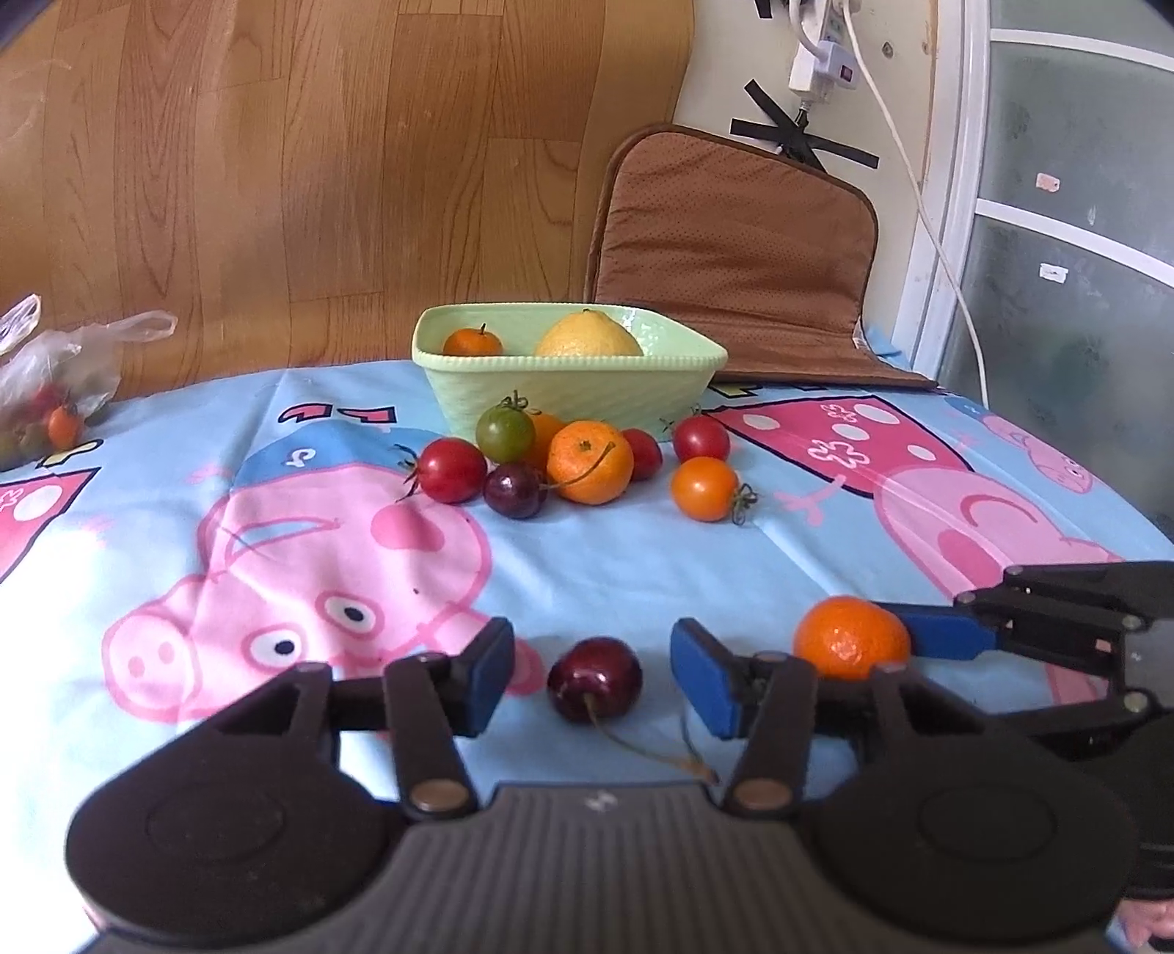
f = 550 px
What 3D move in camera directions (left/right, up/down, forward/back) takes the green tomato at column 503, row 428 to the position of the dark red round cherry at column 601, row 667? [m] Right: 0.041 metres, down: 0.074 metres, back: 0.085 metres.
Does the width of the dark red round cherry fall short of 0.01 metres? Nope.
Would you say the green tomato at column 503, row 428 is wider than 0.01 metres? Yep.
